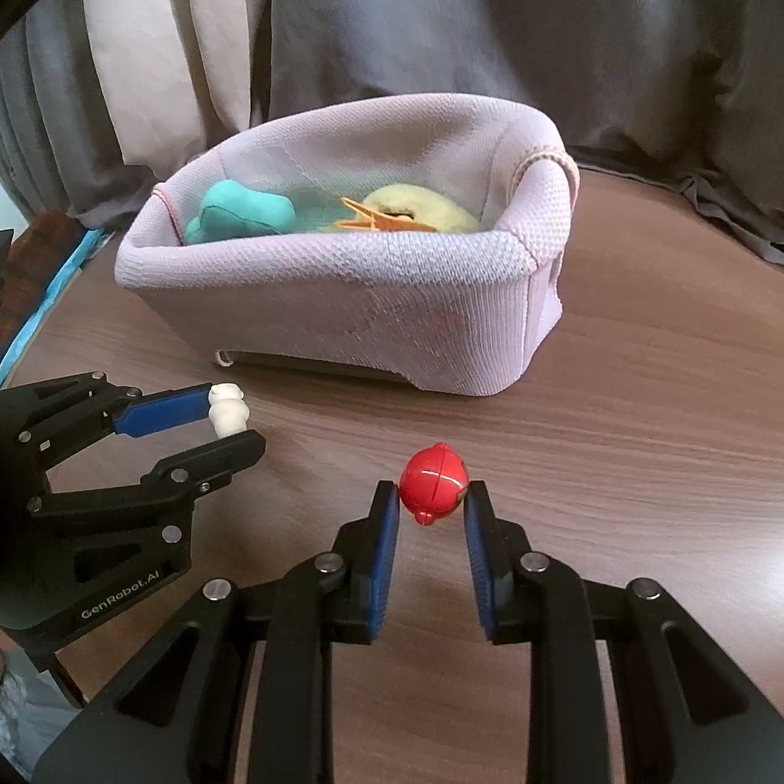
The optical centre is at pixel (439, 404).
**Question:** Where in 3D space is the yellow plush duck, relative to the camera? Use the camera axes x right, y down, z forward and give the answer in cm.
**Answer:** (-0.3, -7.8, 14.3)

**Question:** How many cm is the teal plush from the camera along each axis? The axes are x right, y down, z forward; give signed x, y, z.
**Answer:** (-10.3, -9.8, 16.4)

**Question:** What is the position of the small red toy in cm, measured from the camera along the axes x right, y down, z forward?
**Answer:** (0.1, 2.5, 10.3)

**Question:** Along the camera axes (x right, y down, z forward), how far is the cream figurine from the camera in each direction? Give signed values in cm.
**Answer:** (-9.7, 0.9, 15.8)

